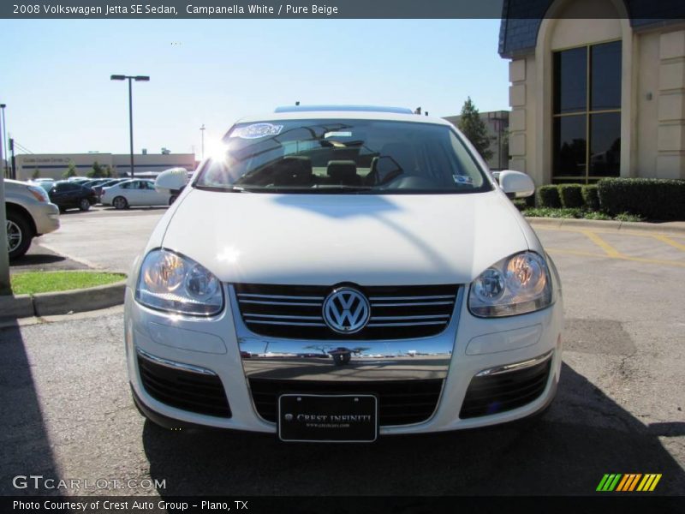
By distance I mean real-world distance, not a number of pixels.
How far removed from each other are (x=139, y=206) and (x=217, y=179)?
1116 inches

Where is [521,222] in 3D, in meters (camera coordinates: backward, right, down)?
(-3.10, 0.85, -0.17)

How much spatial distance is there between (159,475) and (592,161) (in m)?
15.1

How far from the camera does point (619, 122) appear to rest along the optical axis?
15.1 meters

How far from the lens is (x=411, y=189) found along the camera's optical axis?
355 cm

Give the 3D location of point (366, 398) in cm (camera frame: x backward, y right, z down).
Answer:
(-242, 9, 53)

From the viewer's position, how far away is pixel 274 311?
2.49 metres

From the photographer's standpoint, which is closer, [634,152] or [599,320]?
[599,320]

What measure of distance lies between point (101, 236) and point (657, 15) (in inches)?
489

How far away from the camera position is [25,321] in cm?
541

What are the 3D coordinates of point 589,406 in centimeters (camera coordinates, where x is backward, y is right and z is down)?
(-349, 133, 80)

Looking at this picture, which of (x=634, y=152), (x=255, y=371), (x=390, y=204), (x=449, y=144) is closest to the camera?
(x=255, y=371)

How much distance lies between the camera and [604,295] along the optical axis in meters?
6.37

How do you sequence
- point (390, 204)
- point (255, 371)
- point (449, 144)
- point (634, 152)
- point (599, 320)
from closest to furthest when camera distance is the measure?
1. point (255, 371)
2. point (390, 204)
3. point (449, 144)
4. point (599, 320)
5. point (634, 152)

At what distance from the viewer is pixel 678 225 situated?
39.3 feet

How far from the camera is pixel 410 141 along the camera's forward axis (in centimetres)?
409

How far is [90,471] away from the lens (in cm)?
277

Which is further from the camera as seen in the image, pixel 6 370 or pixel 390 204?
pixel 6 370

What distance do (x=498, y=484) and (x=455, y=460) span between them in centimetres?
27

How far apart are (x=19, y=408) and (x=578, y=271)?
635 cm

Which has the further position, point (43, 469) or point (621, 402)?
point (621, 402)

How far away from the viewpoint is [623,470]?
2.78m

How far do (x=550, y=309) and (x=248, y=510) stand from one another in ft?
4.78
